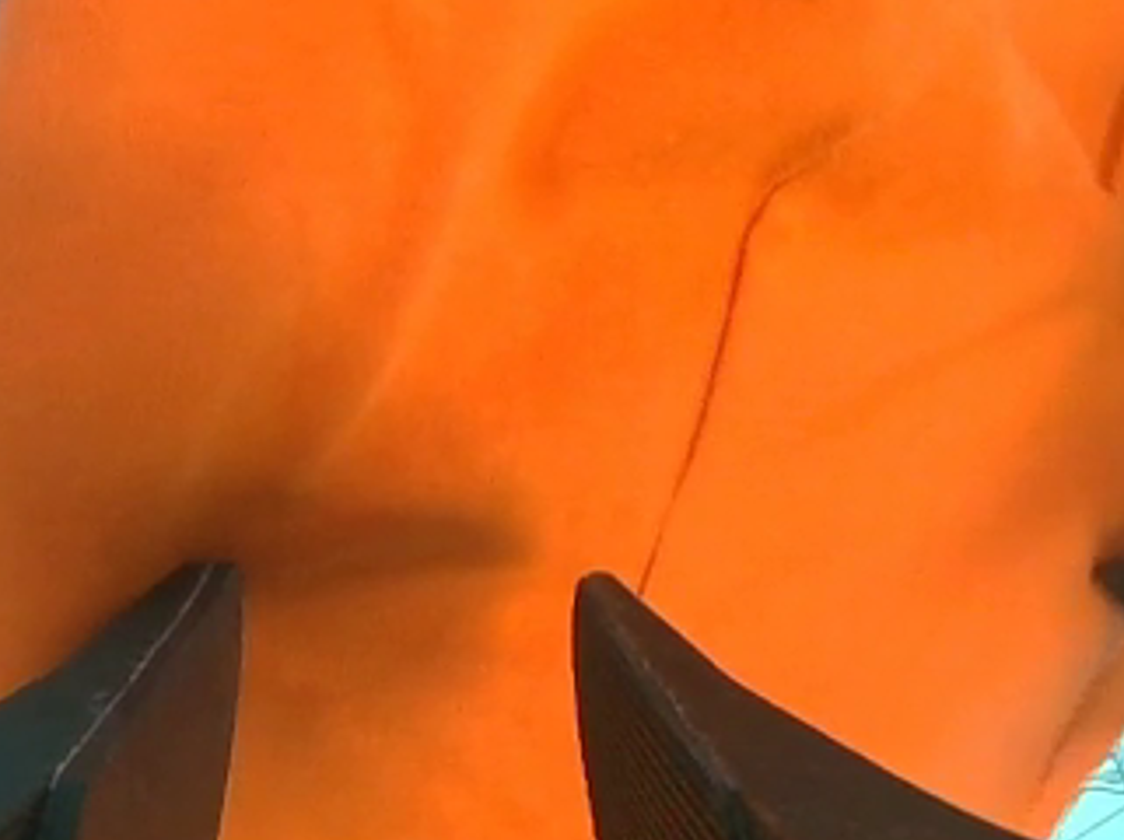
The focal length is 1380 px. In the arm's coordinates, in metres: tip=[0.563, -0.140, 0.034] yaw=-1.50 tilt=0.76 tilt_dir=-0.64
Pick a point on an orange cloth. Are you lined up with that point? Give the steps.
Orange cloth: pixel (656, 99)
Where the gripper would land if it went straight down: (348, 562)
Offset right in the image ≈ 0.039 m
Offset up in the image ≈ 0.050 m
Image right, in the arm's axes = (cos(yaw), sin(yaw)) = (cos(-1.50), sin(-1.50)) = (0.071, -0.997)
Image up, in the arm's axes = (-sin(yaw), cos(yaw)) = (0.997, 0.071)
Move = offset right * image right + offset up * image up = 0.039 * (0.071, -0.997) + 0.050 * (0.997, 0.071) = (0.053, -0.035) m
Target = tip + move = (0.563, -0.140) + (0.053, -0.035) = (0.616, -0.175) m
Distance to move = sqrt(0.053^2 + (-0.035)^2) = 0.064 m
Lined up (within 0.02 m)? 0.064 >= 0.02, so no
